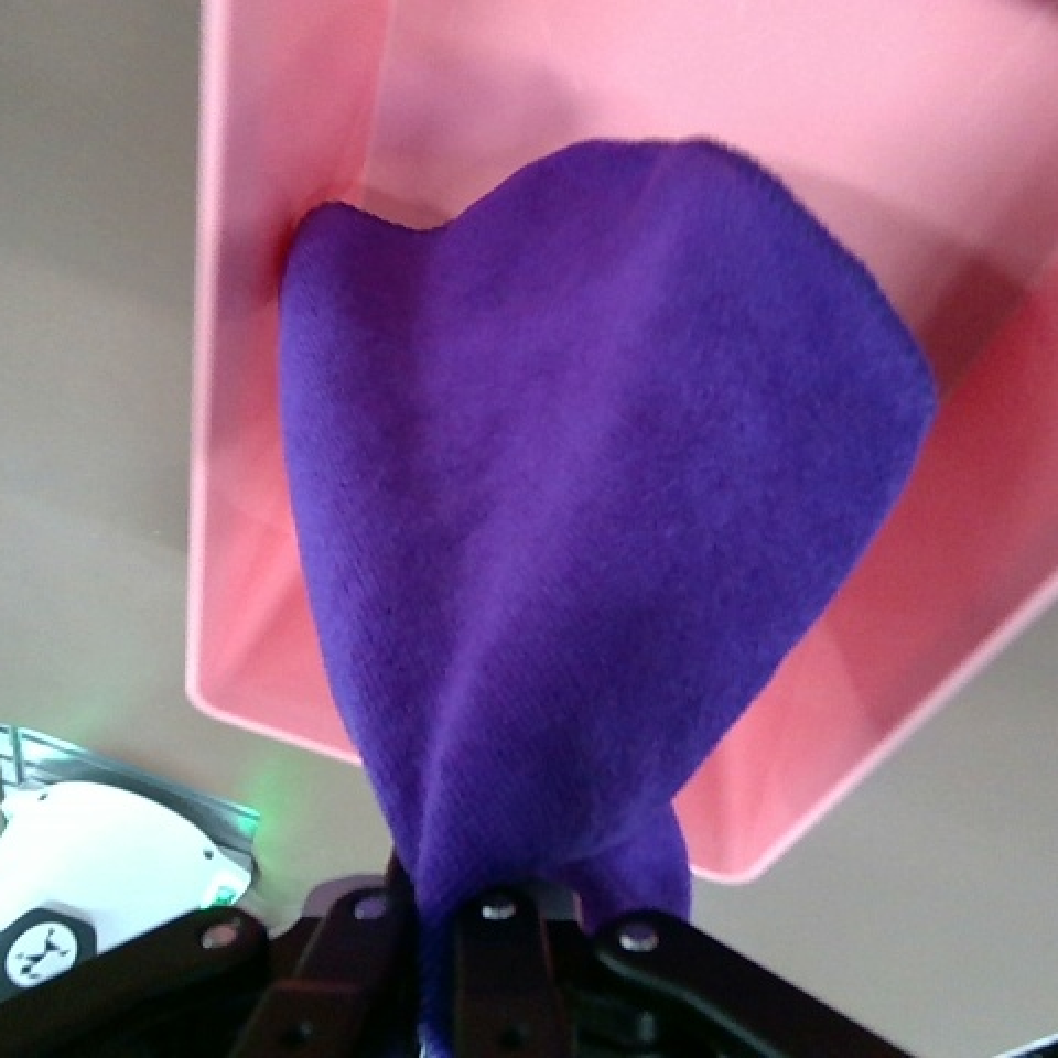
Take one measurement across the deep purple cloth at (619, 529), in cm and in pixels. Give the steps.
Physical size ≈ 10.7 cm
Opposite edges: (306, 573), (896, 492)
Size in pixels = √((896 − 306)² + (573 − 492)²) = 596 px
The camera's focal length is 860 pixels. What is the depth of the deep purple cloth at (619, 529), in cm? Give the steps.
Distance from the camera = focal length × physical size / size in pixels = 860 × 10.7 / 596 = 15.4 cm
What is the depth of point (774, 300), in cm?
14.7
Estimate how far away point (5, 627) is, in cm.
50.6
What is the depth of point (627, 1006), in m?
0.104
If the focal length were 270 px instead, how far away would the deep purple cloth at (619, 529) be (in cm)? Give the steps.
Distance from the camera = focal length × physical size / size in pixels = 270 × 10.7 / 596 = 4.8 cm
